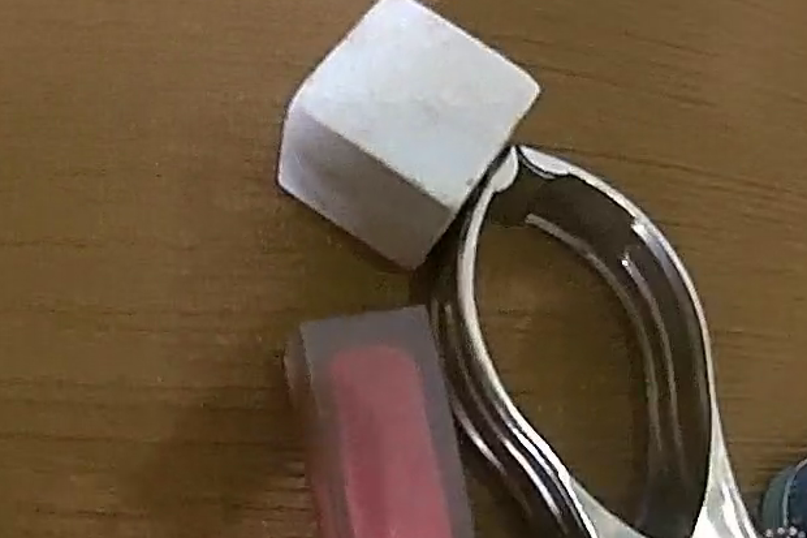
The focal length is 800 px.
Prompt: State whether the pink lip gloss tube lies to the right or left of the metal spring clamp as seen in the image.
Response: left

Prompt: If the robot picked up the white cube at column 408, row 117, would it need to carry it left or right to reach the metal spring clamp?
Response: right

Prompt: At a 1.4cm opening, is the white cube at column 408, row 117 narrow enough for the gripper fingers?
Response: no

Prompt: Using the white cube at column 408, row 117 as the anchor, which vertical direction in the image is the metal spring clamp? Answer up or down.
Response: down

